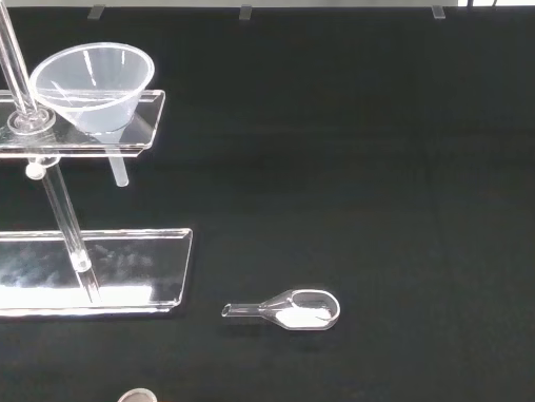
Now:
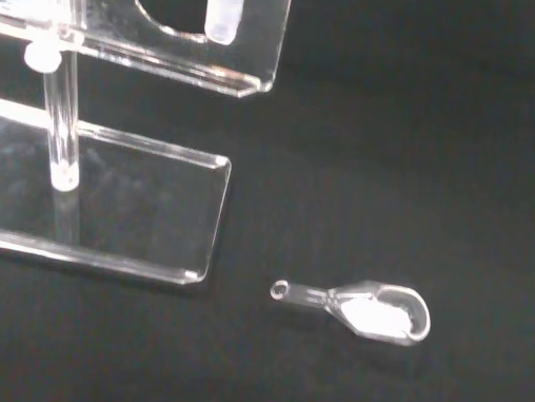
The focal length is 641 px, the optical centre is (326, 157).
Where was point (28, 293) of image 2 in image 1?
[63, 335]
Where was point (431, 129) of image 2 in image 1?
[344, 183]
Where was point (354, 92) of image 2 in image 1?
[283, 171]
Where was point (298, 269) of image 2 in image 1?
[245, 290]
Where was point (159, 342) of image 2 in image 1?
[149, 350]
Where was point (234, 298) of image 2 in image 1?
[199, 315]
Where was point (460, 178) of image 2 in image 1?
[368, 211]
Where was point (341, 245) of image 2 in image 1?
[276, 270]
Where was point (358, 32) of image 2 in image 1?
[285, 132]
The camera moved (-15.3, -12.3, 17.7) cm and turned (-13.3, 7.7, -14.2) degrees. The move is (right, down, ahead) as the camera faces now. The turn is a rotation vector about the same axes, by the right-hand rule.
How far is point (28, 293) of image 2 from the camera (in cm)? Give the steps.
In image 1: (63, 335)
Lens distortion: small
Without the rotation = (63, 335) rotated by (13.3, -7.7, 14.2) degrees = (-55, 107)
Disparity in y = 107 - 293 = -186 px
Pixels from centre = 107 - 157 = -50 px
Depth = (focal length * move down - pixels from centre * move ahead) / disparity = (641 * (-12.3) - (-50) * 17.7) / (-186) = (-7884.3 - (-885)) / (-186) = -6999.3 / (-186) = 37.6 cm
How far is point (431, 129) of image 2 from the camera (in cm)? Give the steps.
In image 1: (344, 183)
Lens distortion: small
Without the rotation = (344, 183) rotated by (13.3, -7.7, 14.2) degrees = (269, 27)
Disparity in x = 269 - 431 = -162 px
Pixels from centre = 269 - 326 = -57 px
Depth = (focal length * move right - pixels from centre * move ahead) / disparity = (641 * (-15.3) - (-57) * 17.7) / (-162) = (-9807.3 - (-1008.9)) / (-162) = -8798.4 / (-162) = 54.3 cm
